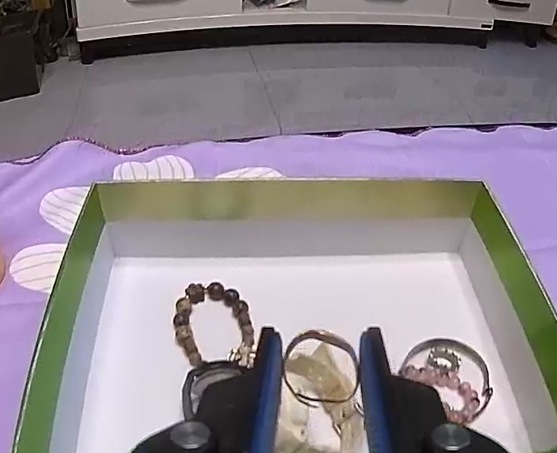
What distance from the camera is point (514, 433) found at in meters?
0.261

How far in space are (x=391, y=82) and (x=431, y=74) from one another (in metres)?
0.199

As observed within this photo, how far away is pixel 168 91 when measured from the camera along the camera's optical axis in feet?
5.022

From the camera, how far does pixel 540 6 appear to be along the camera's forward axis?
6.145ft

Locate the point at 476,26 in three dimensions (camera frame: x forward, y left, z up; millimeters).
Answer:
(1880, -836, 858)

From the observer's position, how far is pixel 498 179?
1.524 ft

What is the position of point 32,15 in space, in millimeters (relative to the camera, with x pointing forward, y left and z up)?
(1479, 877, 726)

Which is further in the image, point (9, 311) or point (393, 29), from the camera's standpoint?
point (393, 29)

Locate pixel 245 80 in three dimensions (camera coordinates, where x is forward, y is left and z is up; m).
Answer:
(1.598, 0.114, 0.482)

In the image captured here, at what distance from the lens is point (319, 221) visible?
35.0 centimetres

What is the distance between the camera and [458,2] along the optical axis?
179.1cm

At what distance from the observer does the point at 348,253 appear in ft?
1.224

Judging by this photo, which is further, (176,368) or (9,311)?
(9,311)

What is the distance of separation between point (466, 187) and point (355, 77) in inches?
56.05

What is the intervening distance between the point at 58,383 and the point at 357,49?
1.825 m

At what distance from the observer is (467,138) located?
520mm

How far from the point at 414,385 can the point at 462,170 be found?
16.45 inches

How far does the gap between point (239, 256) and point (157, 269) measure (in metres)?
0.062

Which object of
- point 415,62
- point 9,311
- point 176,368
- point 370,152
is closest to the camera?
point 176,368

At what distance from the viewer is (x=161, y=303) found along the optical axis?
337 mm

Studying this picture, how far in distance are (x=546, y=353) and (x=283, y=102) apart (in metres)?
1.344

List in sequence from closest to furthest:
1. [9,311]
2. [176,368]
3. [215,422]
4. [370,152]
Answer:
[215,422]
[176,368]
[9,311]
[370,152]

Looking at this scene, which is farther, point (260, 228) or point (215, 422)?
point (260, 228)
